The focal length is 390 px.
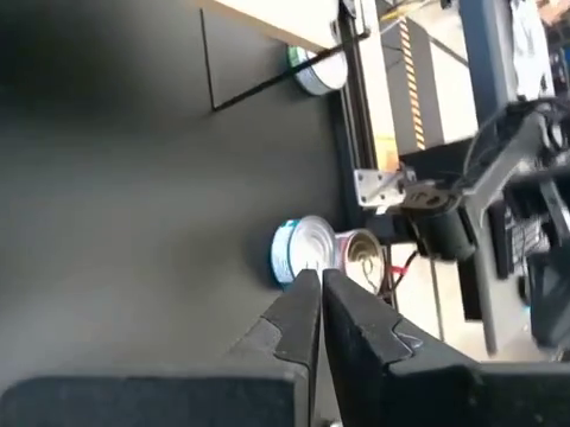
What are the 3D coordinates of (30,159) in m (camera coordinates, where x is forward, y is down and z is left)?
(0.271, -0.038, 0.180)

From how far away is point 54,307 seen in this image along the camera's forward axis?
0.270 m

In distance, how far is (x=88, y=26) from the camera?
0.311m

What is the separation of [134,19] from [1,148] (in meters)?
0.163

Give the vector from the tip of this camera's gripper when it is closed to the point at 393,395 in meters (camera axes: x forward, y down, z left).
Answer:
(-0.055, 0.006, -0.005)

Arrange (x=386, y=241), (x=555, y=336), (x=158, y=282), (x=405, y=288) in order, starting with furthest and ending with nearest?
(x=405, y=288), (x=386, y=241), (x=158, y=282), (x=555, y=336)

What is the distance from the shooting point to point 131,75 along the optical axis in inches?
13.11

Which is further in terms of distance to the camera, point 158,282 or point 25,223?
point 158,282

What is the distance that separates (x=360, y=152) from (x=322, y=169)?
86 mm

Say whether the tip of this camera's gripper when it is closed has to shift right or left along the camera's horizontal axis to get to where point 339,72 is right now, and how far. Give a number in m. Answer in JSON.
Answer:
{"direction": "right", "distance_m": 0.063}

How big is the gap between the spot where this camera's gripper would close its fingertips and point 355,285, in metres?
0.019

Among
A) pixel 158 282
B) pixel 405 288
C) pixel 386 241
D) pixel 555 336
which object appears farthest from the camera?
pixel 405 288

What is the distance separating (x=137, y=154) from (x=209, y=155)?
7.5 cm

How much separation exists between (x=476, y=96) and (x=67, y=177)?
2.407 feet

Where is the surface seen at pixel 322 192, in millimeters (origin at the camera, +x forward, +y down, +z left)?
(505, -27, -49)

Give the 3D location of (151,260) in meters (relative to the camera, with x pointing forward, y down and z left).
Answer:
(0.327, 0.040, 0.113)

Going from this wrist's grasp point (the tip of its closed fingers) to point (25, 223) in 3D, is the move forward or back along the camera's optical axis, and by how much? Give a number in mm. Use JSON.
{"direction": "forward", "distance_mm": 154}

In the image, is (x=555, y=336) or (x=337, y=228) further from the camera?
(x=337, y=228)

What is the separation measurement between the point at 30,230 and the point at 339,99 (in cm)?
41.7

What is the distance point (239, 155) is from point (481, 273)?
0.580 m

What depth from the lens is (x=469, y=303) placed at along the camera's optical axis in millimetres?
778

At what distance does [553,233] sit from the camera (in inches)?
10.99

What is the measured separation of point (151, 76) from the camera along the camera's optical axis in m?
0.347

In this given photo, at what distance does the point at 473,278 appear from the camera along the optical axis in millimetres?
761

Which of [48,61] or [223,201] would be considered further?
[223,201]

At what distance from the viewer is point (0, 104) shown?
0.261m

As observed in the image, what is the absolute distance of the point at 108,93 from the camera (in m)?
0.317
